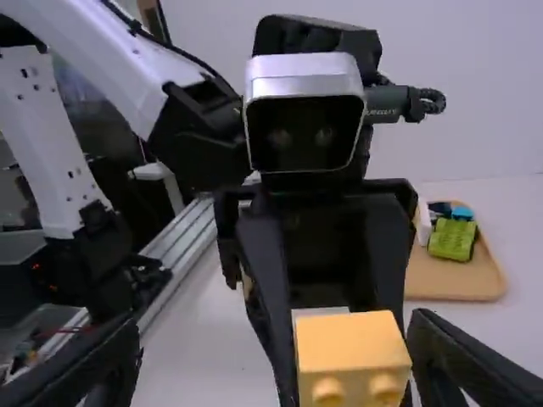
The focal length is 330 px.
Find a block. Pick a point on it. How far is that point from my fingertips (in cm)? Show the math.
Where the fingertips would meet: pixel (274, 329), depth ~ 9.5 cm
Block: pixel (353, 356), depth ~ 9.2 cm
Forward = object depth - fingertip depth = 9.2 - 9.5 = -0.3 cm
Right of the fingertips ~ 2.2 cm
Down from the fingertips ~ 0.7 cm
Distance = sqrt(forward**2 + right**2 + down**2) = sqrt((-0.3)**2 + 2.2**2 + 0.7**2) = 2.3 cm
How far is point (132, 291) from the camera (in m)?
0.485
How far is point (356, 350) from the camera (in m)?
0.093
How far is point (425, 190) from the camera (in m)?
0.717
